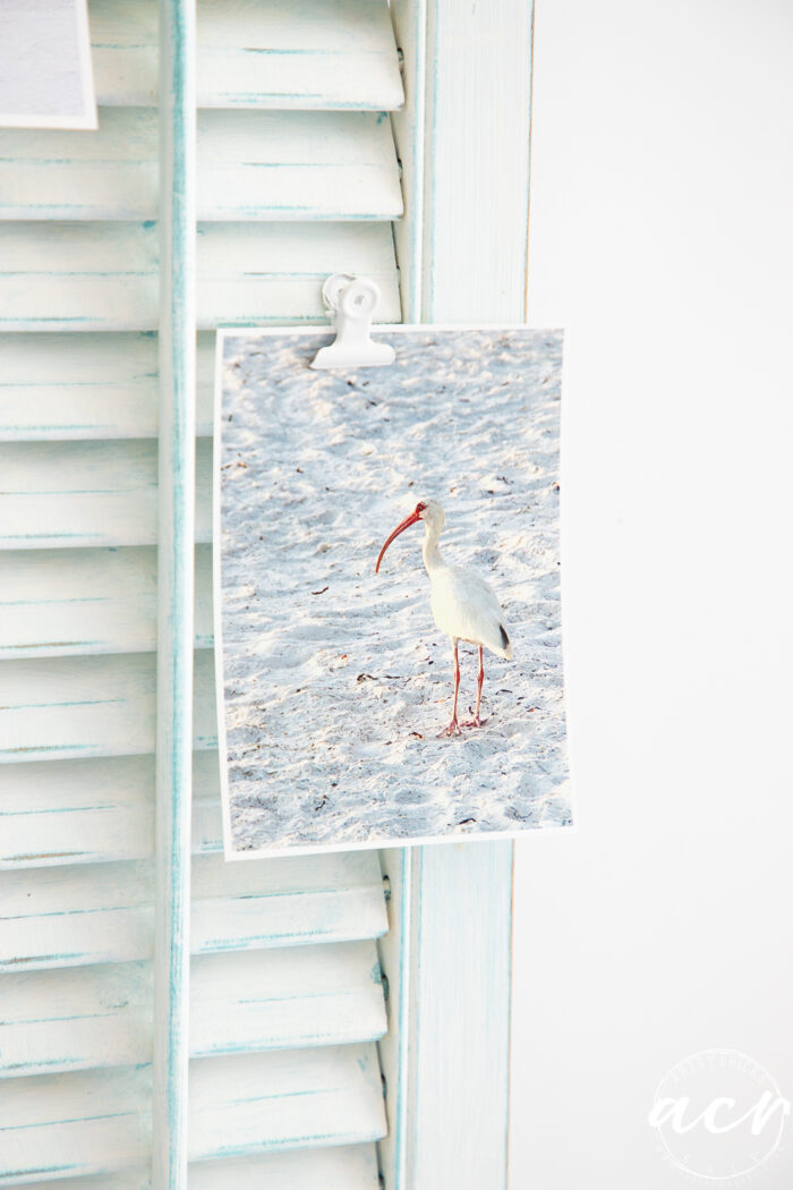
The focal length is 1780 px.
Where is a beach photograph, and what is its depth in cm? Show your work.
Location: (389, 592)
Edge pixels: (385, 846), (392, 331)
Span in the image = sqrt((392 - 385)^2 + (846 - 331)^2) = 515 px
Real span: about 15.1 cm
Distance from the camera = focal length * real span / span in the image = 1780 * 15.1 / 515 = 52.2 cm
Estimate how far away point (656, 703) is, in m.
0.62
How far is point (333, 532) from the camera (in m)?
0.52
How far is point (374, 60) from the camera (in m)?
0.51
